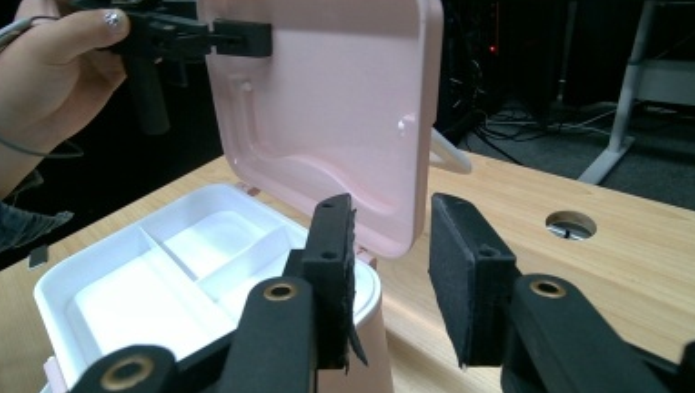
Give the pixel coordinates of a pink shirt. This photo doesn't show any pink shirt.
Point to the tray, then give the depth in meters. (157,281), 0.30 m
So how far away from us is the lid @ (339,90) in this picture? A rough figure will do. The depth is 0.26 m.
